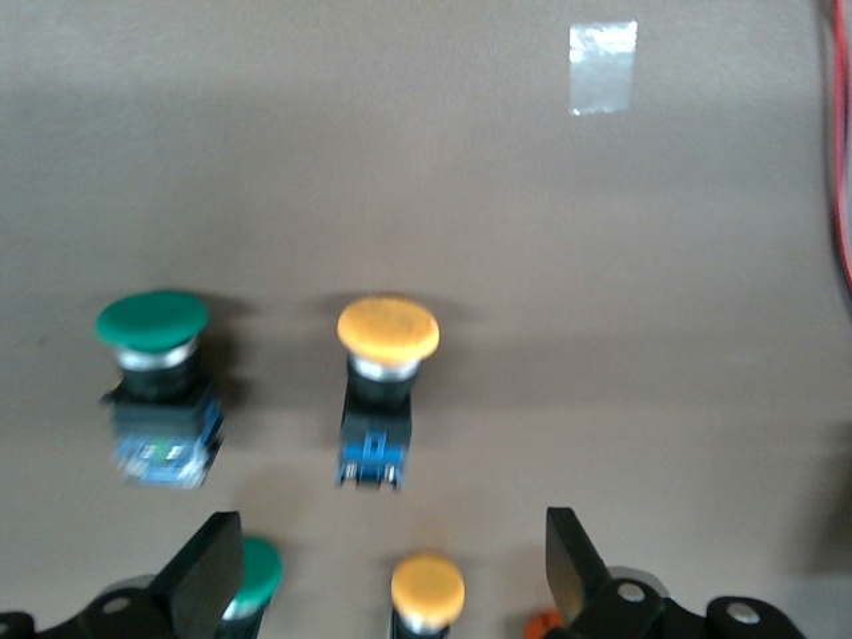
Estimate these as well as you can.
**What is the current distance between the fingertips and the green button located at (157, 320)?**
12.0 centimeters

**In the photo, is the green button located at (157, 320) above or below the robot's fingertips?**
above

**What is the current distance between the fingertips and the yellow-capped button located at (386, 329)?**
7.0 centimeters

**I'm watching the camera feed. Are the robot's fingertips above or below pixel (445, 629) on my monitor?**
above

